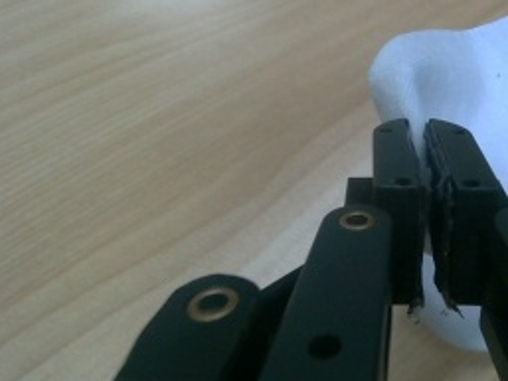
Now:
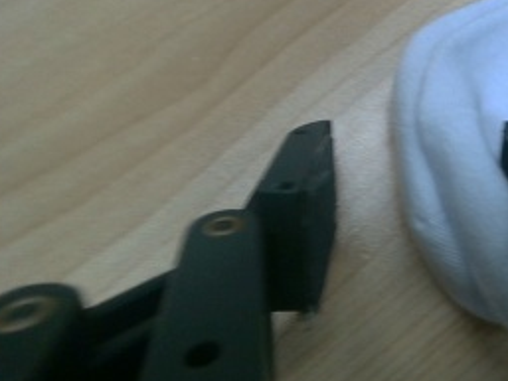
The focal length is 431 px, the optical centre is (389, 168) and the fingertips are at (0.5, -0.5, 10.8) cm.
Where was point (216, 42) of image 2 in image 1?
[269, 163]
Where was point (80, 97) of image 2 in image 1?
[177, 201]
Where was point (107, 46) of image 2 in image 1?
[196, 166]
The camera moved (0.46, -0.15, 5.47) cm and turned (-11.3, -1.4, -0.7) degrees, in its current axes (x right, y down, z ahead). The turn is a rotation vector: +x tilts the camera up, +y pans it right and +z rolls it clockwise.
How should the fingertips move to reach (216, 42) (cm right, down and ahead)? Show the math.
In image 1: (269, 163)
Lens distortion: small
Without the rotation = (269, 163) rotated by (11.3, 1.4, 0.7) degrees = (278, 76)
Parallax in x = 278 - 216 = 62 px
Pixels from centre = 278 - 389 = -111 px
Depth = (focal length * move right - pixels from centre * move ahead) / parallax = (431 * 0.46 - (-111) * 5.47) / 62 = (198.26 - (-607.17)) / 62 = 805.43 / 62 = 13.0 cm
Right of the camera = (x - centre x) * depth / focal length = (216 - 389) * 13.0 / 431 = -5.2 cm
Down from the camera = (y - centre y) * depth / focal length = (42 - 168) * 13.0 / 431 = -3.8 cm
Offset = (right, down, depth) - fingertips = (-5.2, -3.8, 13.0) - (0.5, -0.5, 10.8) = (-5.7, -3.3, 2.2) cm
Between the fingers? no
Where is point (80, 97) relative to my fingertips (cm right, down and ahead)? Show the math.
In image 1: (177, 201)
Lens distortion: small
Without the rotation = (177, 201) rotated by (11.3, 1.4, 0.7) degrees = (189, 113)
Parallax in x = 189 - 80 = 109 px
Pixels from centre = 189 - 389 = -200 px
Depth = (focal length * move right - pixels from centre * move ahead) / parallax = (431 * 0.46 - (-200) * 5.47) / 109 = (198.26 - (-1094)) / 109 = 1292.26 / 109 = 11.9 cm
Right of the camera ~ -8.7 cm
Down from the camera ~ -2.0 cm
Offset = (right, down, depth) - fingertips = (-8.7, -2.0, 11.9) - (0.5, -0.5, 10.8) = (-9.2, -1.5, 1.1) cm
Between the fingers? no
